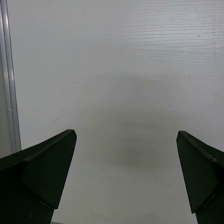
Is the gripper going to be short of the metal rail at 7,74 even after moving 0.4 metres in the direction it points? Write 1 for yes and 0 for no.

0

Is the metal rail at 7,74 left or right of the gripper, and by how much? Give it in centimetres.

24.8 to the left

